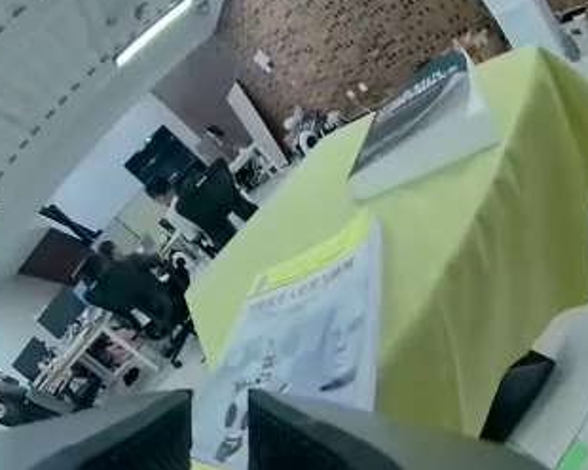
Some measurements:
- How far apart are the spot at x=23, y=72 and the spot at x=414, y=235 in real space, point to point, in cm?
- 330.9 centimeters
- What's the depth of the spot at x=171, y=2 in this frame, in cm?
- 302.5 centimeters
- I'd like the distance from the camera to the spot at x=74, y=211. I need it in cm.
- 576.9 centimeters
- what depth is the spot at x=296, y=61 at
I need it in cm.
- 358.5 centimeters
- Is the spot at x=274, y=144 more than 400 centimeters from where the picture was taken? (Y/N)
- Y
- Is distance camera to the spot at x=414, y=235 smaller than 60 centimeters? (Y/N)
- Y
